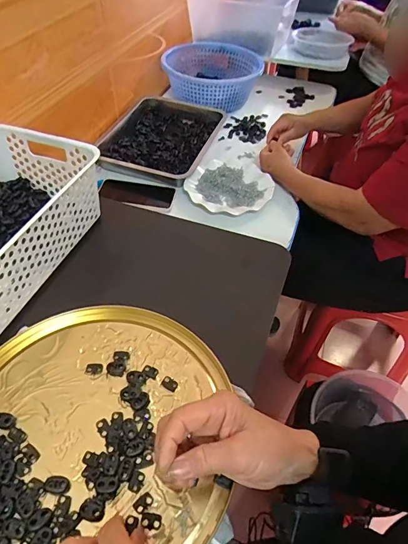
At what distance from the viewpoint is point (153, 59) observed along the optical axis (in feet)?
3.470

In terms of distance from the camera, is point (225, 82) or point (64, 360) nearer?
point (64, 360)

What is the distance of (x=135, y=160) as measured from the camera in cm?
89.5

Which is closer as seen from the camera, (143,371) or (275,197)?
(143,371)

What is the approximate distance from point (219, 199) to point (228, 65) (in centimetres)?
63.8

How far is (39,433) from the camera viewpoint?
1.297 ft

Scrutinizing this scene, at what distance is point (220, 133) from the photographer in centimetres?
102.5

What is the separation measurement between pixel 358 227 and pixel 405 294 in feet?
0.741

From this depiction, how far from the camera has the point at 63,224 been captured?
20.65 inches

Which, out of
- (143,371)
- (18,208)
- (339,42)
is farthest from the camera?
(339,42)

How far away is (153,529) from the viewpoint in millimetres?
344

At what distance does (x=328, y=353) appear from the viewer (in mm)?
1413

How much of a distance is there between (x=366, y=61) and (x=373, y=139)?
956 mm

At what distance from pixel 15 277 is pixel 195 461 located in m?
0.310

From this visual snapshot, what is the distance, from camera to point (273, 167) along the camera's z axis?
33.25 inches

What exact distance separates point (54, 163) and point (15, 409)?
37.8 centimetres

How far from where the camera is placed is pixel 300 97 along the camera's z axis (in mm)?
1179

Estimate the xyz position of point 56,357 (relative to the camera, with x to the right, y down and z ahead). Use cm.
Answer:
(-17.3, 10.1, 44.9)

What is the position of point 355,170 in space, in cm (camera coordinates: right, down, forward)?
(31.2, -21.0, 79.2)

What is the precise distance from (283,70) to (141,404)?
4.368ft

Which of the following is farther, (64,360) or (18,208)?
(18,208)

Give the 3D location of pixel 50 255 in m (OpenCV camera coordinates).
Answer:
(-0.208, -0.022, 0.518)

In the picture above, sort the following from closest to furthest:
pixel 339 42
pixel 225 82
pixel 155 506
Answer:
pixel 155 506, pixel 225 82, pixel 339 42
